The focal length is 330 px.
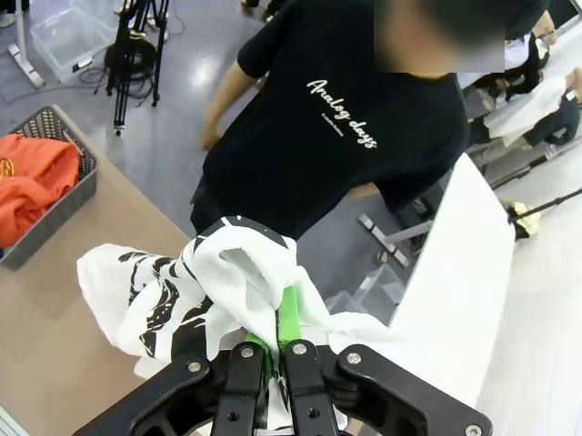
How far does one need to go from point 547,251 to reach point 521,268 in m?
0.235

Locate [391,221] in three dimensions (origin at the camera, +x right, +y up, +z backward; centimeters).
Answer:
(73.0, 3.9, -232.9)

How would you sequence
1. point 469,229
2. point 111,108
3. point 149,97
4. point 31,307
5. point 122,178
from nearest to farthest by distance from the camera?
1. point 31,307
2. point 122,178
3. point 469,229
4. point 111,108
5. point 149,97

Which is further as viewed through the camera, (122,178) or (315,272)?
(315,272)

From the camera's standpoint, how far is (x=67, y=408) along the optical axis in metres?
0.491

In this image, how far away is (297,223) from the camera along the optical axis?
0.743 metres

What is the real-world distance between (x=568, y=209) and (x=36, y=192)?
2850mm

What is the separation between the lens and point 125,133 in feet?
5.316

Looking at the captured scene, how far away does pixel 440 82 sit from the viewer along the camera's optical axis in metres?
0.426

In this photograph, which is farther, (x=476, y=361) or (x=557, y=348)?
(x=557, y=348)

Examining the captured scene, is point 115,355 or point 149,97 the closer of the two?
point 115,355

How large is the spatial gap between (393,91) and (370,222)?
177.8 centimetres

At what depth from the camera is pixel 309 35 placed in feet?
1.546

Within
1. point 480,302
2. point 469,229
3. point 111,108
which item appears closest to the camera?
point 480,302

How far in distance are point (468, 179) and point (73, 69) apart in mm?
2265

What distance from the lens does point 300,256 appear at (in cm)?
189.2

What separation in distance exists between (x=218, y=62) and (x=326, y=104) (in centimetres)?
192.3

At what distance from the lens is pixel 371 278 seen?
1939mm

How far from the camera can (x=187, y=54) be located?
1.995 metres

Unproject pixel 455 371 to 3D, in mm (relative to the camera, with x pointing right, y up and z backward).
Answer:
(598, -527, -1021)

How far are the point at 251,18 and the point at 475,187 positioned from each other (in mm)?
2236

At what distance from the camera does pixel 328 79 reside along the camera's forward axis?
49.1 centimetres

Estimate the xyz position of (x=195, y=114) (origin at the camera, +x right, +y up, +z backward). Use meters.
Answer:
(-0.574, 0.676, -1.868)
